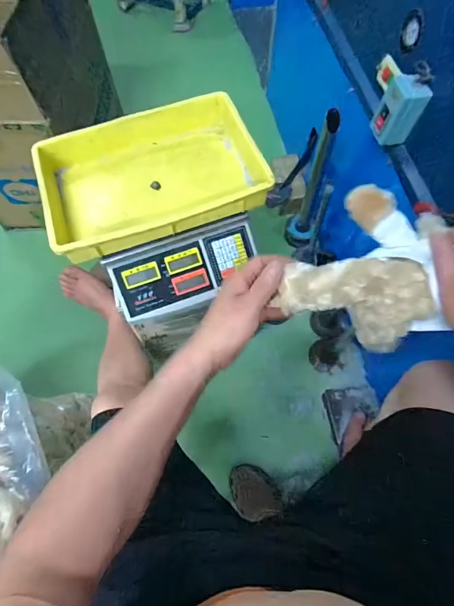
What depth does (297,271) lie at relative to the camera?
0.372 m

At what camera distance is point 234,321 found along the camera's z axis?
0.355 meters

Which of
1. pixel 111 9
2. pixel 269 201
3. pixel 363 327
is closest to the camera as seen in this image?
pixel 363 327

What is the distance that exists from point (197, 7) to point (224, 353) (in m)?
1.974

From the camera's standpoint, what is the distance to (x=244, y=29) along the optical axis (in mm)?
1801

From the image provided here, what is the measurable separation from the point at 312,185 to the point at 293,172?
0.174 meters

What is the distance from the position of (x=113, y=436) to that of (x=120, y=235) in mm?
318

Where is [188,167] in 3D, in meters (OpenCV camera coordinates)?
(-0.071, -0.247, 0.628)

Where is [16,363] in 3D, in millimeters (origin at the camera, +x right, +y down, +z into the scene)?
(-760, 219, 1240)

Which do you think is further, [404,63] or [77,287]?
[77,287]

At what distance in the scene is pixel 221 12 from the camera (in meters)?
1.739

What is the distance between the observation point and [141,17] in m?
1.702

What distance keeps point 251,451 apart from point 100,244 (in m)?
0.667

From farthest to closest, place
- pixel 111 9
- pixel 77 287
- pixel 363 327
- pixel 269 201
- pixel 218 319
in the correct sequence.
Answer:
pixel 111 9 > pixel 269 201 > pixel 77 287 > pixel 363 327 > pixel 218 319

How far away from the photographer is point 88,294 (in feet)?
3.050

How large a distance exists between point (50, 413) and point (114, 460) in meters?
0.602

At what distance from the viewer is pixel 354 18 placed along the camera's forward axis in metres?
0.743

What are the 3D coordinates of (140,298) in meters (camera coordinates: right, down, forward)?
(-0.153, -0.009, 0.606)

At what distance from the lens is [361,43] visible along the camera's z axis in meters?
0.736

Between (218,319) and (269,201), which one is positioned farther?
(269,201)

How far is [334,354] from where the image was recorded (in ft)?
3.230

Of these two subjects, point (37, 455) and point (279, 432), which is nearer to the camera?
point (37, 455)

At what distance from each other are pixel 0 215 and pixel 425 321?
1249mm
